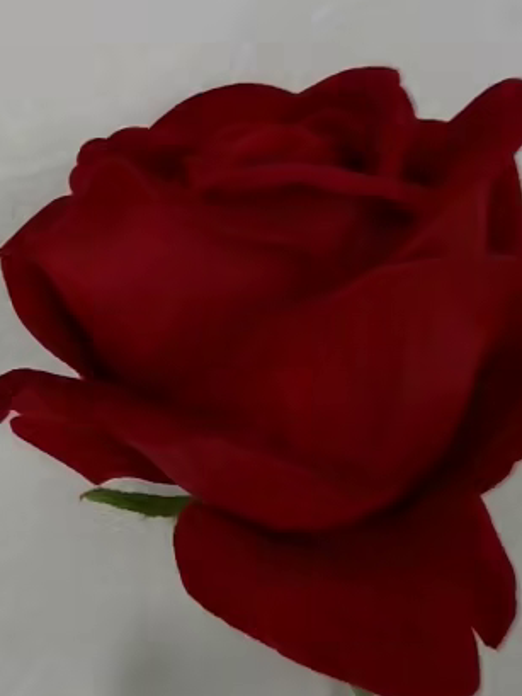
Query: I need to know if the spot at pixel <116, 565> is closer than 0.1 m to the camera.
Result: no
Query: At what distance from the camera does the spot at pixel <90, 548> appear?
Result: about 0.142 m
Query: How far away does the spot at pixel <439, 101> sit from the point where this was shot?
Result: about 0.127 m
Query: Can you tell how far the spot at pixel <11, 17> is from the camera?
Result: about 0.128 m
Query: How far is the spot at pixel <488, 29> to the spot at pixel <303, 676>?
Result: about 0.137 m
